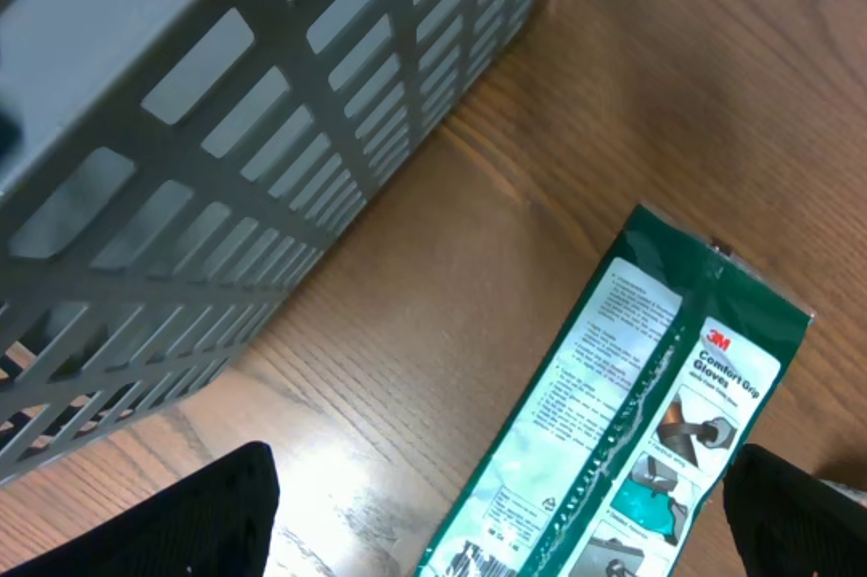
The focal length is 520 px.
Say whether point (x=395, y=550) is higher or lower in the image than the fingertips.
lower
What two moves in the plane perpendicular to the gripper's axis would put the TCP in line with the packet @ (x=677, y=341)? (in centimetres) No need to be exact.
11 centimetres to the right, then 10 centimetres down
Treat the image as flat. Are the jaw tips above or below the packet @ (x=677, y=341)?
below
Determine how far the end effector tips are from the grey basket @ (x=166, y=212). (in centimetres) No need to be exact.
10 centimetres
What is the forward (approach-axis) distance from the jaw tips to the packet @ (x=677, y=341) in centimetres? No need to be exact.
21 centimetres
